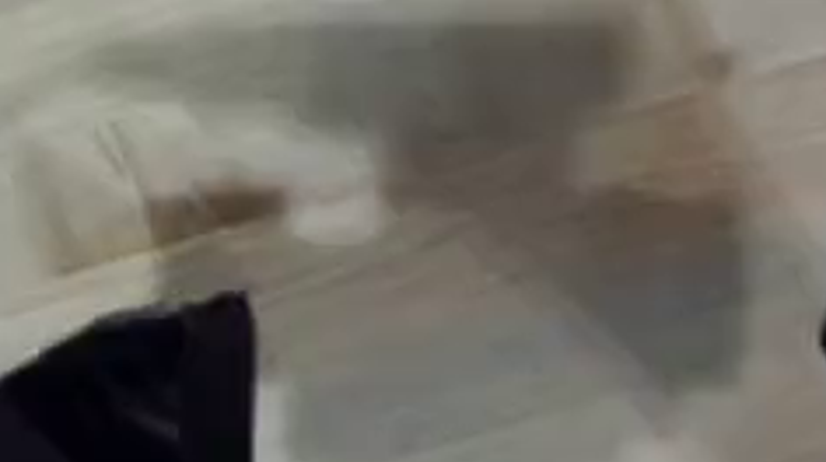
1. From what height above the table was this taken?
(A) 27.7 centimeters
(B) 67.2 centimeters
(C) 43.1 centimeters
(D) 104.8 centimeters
C
